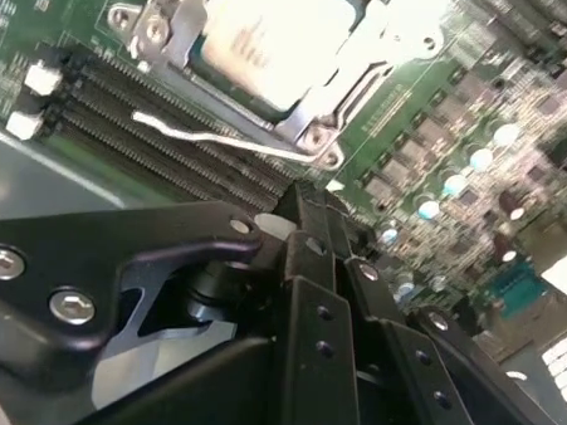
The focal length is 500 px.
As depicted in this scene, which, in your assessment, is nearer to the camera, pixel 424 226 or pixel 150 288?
pixel 150 288

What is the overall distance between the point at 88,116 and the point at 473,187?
0.521 feet

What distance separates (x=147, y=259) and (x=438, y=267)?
177mm

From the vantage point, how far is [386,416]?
0.082 m

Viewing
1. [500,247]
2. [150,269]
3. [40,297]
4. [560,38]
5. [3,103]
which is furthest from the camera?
[500,247]

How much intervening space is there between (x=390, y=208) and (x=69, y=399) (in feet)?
0.560

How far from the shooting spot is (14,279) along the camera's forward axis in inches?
2.67

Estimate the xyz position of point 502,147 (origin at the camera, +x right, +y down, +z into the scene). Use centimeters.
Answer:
(8.7, -2.6, 20.1)

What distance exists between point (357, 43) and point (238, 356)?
0.130 m

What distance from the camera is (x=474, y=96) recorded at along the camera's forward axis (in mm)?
183

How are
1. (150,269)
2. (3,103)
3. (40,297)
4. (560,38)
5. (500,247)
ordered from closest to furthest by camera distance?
1. (40,297)
2. (150,269)
3. (560,38)
4. (3,103)
5. (500,247)

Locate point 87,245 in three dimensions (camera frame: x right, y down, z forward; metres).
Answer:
(-0.032, 0.006, 0.081)

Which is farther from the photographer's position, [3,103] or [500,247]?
[500,247]

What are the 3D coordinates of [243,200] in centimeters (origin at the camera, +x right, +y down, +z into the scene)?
(-1.7, -0.5, 21.5)

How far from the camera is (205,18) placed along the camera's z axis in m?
0.171

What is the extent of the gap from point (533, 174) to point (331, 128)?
0.087 m

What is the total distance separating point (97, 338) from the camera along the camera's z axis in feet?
0.218

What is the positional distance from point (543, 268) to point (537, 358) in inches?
1.66

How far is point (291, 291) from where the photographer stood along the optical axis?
0.094 meters

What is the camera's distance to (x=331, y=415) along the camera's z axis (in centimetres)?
6.8

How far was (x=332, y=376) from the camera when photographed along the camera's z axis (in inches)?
2.98

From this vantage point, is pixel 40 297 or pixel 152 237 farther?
pixel 152 237

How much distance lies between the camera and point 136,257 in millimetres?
85
